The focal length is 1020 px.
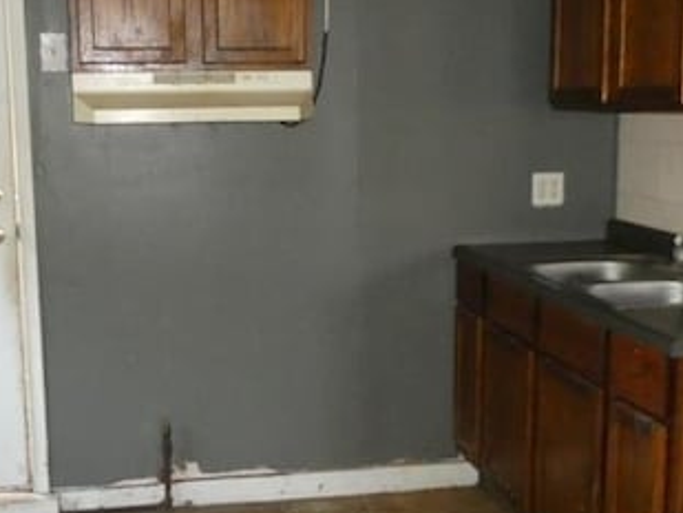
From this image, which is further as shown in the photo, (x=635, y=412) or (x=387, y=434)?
(x=387, y=434)

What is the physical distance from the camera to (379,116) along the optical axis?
3.68m

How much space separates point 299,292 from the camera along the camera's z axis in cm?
371

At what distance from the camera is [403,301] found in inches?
150

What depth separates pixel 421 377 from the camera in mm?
3862

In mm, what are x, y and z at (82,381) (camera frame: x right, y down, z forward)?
(-919, 444, 3571)

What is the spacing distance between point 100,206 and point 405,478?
1.52m

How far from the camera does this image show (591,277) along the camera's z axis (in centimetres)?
344

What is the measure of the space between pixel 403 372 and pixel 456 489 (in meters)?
0.49

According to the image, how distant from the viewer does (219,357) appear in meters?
3.67

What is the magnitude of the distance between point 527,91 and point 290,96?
3.06 feet

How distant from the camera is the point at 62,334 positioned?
3.53 meters

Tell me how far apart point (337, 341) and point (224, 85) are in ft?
3.45

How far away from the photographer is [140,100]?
330cm

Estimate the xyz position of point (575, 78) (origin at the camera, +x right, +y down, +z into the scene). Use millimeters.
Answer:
(784, -597, 3483)

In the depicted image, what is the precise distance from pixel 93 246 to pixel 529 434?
1593 millimetres

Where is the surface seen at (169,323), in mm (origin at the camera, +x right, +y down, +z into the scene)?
(-617, 241, 3612)

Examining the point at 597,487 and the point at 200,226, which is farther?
the point at 200,226

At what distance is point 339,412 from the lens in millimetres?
3797

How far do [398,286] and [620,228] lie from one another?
840 millimetres

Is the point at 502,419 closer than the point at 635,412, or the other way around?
the point at 635,412
